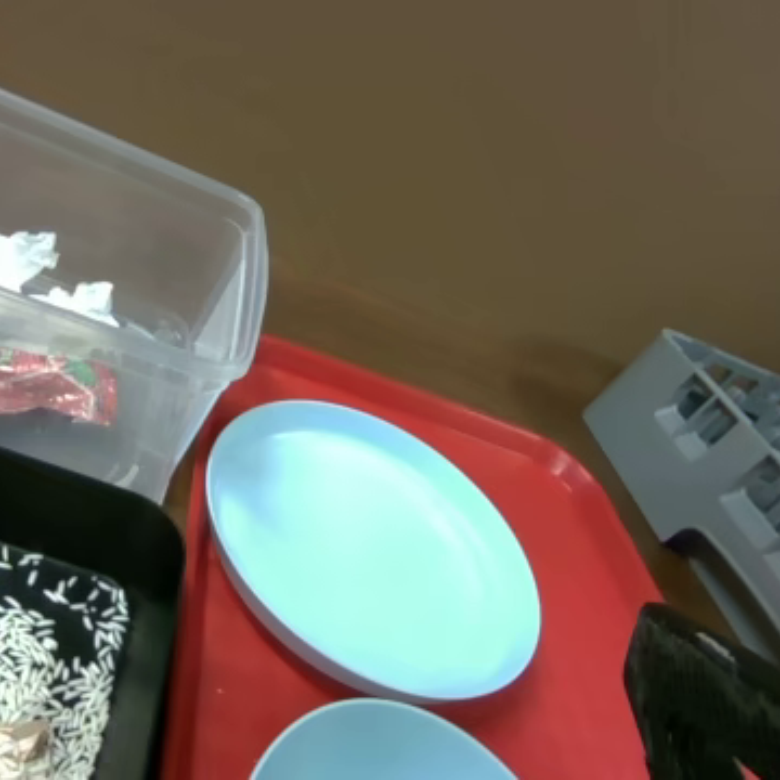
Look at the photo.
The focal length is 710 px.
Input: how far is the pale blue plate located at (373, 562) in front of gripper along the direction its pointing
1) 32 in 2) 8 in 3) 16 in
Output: 2) 8 in
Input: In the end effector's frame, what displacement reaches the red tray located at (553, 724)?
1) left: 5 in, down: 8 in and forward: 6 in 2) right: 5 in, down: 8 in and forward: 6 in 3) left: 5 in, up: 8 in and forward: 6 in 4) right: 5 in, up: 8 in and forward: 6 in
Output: 2) right: 5 in, down: 8 in and forward: 6 in
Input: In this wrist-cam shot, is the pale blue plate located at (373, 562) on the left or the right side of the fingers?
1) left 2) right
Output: 2) right
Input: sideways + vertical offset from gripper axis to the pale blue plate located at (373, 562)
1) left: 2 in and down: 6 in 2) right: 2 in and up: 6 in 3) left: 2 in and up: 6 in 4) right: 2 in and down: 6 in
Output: 4) right: 2 in and down: 6 in
